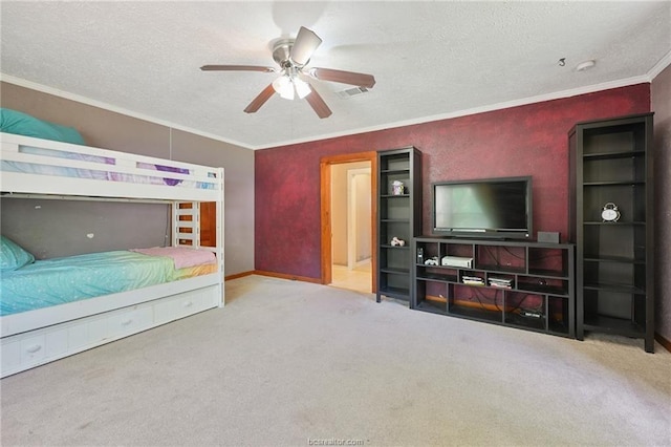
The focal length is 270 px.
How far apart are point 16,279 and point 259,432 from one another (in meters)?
2.09

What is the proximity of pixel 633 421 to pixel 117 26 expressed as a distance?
4.01 metres

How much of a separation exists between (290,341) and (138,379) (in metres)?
1.11

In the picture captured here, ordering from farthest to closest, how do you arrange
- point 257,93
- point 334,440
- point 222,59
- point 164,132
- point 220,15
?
point 164,132 > point 257,93 > point 222,59 > point 220,15 > point 334,440

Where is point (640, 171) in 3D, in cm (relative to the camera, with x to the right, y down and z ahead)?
(282, -48, 249)

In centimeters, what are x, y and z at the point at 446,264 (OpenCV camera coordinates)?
(127, 48, 309)

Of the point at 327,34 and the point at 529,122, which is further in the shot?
the point at 529,122

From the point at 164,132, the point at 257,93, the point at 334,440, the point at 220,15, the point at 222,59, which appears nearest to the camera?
the point at 334,440

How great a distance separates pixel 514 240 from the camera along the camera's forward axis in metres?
2.85

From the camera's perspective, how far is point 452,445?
52.8 inches

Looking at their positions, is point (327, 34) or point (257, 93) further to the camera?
point (257, 93)

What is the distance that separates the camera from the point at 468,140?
11.0 ft

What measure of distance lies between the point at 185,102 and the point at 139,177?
1065 mm

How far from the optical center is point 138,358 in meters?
2.13

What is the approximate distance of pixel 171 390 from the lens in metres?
1.74

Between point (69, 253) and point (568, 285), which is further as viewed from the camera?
point (69, 253)

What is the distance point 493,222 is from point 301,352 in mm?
2415

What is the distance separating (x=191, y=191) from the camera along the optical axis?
312 cm

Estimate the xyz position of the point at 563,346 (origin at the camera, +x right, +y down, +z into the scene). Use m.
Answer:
(1.98, 1.07, 2.34)

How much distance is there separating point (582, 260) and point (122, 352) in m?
4.09

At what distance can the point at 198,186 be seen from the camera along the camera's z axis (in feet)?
10.7

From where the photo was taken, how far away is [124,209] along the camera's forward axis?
3.42m

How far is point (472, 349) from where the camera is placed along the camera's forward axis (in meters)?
2.29
